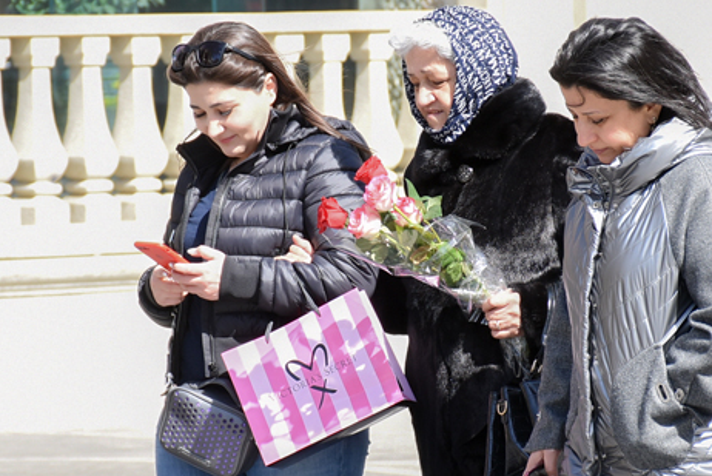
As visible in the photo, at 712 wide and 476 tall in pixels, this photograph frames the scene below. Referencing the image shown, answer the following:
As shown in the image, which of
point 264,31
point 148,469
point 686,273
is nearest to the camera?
point 686,273

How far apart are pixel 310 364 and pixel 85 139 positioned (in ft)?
37.5

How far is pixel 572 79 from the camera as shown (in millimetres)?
6527

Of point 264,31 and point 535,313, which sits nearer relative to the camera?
point 535,313

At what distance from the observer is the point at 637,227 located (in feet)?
20.8

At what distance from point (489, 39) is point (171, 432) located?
1145mm

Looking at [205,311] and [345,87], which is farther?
[345,87]

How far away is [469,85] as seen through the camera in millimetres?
7419

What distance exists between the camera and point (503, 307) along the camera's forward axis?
722cm

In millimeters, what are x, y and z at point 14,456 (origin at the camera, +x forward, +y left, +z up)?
(16401, 1713, -1098)

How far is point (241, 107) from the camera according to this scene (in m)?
7.37

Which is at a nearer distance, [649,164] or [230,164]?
[649,164]

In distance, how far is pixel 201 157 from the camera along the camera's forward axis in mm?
7685

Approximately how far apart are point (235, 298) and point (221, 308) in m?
0.18

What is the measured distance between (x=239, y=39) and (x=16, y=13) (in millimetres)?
11927

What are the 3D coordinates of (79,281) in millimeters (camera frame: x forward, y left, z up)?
(18117, 1532, -239)

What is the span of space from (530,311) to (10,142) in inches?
446

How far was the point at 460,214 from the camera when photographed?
24.9ft

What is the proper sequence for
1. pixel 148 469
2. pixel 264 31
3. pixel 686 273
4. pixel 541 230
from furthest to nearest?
pixel 264 31, pixel 148 469, pixel 541 230, pixel 686 273

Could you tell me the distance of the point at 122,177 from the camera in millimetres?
19079

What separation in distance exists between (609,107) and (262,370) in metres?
1.22

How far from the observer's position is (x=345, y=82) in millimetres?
20576

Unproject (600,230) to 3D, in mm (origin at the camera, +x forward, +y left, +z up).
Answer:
(6450, -480, 15)
